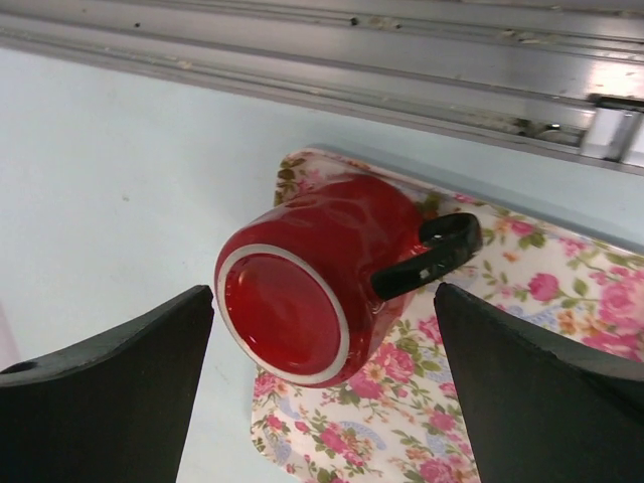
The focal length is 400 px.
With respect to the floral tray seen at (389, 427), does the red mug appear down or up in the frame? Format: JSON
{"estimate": "up"}
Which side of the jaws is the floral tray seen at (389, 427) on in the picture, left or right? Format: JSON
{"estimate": "right"}
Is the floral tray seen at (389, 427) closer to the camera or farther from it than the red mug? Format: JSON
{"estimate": "farther"}
